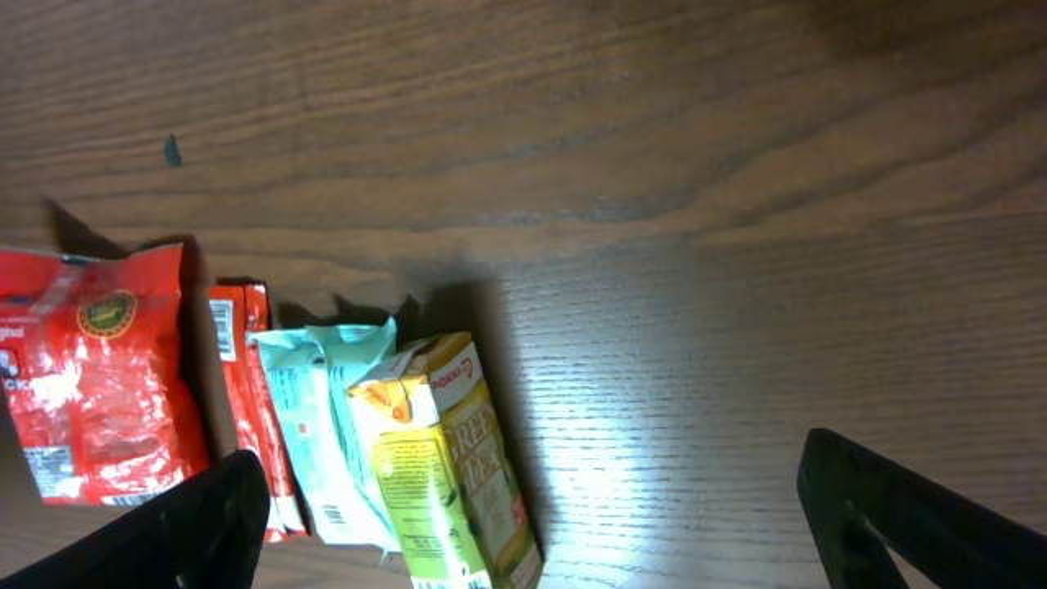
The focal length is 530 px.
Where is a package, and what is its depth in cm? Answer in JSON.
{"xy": [100, 400], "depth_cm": 27.7}
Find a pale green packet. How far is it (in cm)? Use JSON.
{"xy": [318, 359], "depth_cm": 25.3}
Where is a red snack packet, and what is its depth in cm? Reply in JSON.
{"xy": [238, 303], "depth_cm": 28.1}
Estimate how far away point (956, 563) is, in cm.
6.2
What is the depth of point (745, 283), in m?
0.218
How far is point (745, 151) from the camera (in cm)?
20.7
